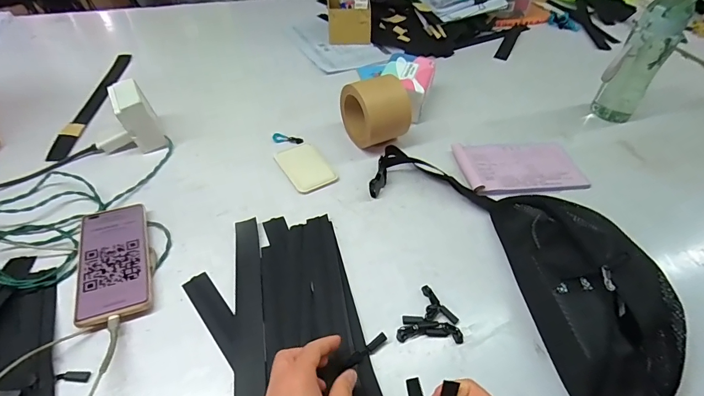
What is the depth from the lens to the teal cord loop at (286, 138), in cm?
66.7
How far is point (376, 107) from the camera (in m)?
0.603
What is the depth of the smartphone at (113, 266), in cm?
47.9
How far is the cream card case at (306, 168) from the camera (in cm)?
61.4
